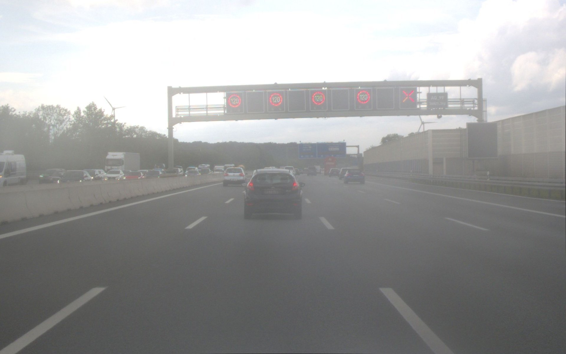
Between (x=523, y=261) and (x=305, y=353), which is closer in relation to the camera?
(x=305, y=353)

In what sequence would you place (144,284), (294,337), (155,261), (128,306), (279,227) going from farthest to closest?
(279,227) > (155,261) > (144,284) > (128,306) > (294,337)

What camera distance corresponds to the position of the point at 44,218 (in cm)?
2906

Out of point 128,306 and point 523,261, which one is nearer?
point 128,306

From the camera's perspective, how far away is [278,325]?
977 cm

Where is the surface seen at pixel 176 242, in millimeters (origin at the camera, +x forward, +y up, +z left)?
(20161, -1358, 2089)

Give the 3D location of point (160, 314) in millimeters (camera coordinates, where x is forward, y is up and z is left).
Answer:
(10440, -1450, 1246)

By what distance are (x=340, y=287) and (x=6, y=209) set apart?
49.3 feet

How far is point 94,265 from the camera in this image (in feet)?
50.6

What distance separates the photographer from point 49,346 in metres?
8.57

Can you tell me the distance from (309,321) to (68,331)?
2.32 metres

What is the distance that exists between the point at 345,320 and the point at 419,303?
63.6 inches

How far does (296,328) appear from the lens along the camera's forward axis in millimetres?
9621

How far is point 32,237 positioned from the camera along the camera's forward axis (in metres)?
21.3

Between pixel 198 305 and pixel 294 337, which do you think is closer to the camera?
pixel 294 337

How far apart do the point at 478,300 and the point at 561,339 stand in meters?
2.67

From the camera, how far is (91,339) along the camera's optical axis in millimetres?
8883

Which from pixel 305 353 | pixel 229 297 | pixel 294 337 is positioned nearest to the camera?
pixel 305 353

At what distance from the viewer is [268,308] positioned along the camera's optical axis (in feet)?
35.8

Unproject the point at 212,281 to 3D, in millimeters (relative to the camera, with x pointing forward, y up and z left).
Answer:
(13346, -1413, 908)

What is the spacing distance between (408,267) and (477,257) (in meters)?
2.37

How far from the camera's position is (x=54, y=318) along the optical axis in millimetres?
10121

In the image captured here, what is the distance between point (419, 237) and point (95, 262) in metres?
8.23
